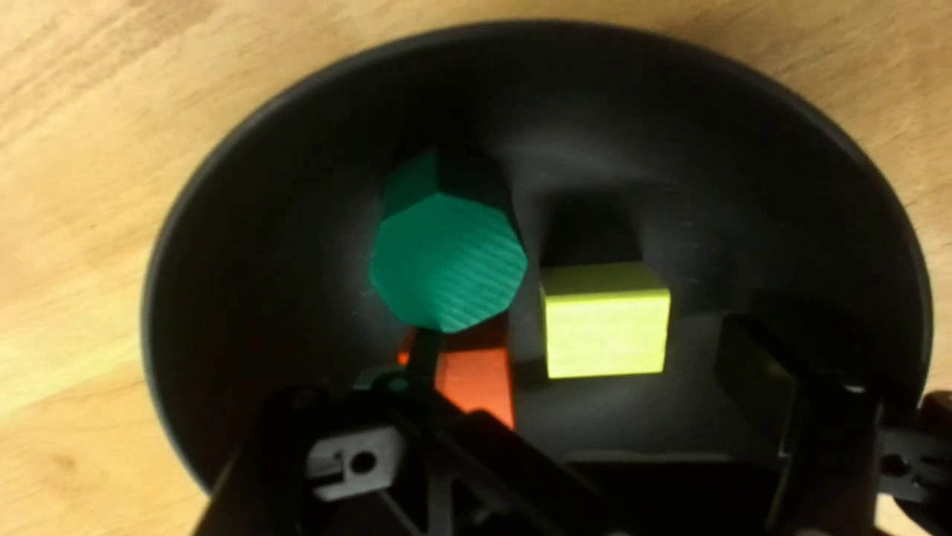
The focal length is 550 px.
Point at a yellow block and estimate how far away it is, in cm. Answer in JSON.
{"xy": [606, 300], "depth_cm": 14.7}
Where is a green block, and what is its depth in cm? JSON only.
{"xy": [448, 261], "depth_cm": 12.5}
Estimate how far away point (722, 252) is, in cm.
15.8
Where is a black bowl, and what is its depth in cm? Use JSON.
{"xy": [675, 166], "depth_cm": 14.5}
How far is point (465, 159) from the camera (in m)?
0.141
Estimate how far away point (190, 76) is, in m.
0.154
